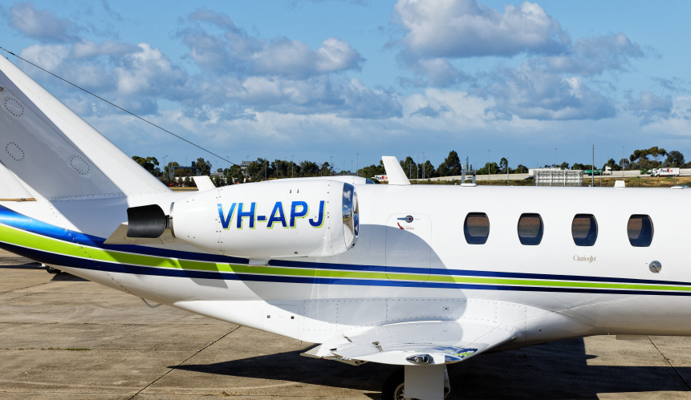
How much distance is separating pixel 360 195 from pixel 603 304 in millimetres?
3622

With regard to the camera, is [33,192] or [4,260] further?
[4,260]

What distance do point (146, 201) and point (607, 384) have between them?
7.33 meters

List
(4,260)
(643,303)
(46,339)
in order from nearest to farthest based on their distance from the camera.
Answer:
(643,303)
(46,339)
(4,260)

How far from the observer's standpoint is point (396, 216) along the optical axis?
35.5ft

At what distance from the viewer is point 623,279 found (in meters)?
10.4

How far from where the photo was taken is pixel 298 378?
40.1 feet

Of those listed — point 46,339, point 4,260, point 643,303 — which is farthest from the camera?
point 4,260

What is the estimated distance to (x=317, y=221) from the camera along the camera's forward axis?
10184 millimetres

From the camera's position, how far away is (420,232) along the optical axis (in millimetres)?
10722

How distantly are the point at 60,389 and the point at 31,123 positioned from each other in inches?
150

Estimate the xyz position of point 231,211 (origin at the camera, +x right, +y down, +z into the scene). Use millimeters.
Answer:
(-1457, 157, 10401)

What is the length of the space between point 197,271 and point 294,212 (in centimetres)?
183

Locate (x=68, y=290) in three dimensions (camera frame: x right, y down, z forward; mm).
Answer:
(-7451, 2475, 21857)

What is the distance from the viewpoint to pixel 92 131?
11.7 metres

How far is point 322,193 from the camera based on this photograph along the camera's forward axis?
1025 centimetres

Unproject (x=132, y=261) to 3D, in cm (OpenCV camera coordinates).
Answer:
(-295, 87, 1125)

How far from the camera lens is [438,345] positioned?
31.3ft

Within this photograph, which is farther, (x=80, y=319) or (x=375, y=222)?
(x=80, y=319)

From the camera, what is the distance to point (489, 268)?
10.5 meters

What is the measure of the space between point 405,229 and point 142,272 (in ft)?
12.2

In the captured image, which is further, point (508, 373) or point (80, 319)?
point (80, 319)

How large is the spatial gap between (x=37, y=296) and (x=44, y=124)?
408 inches
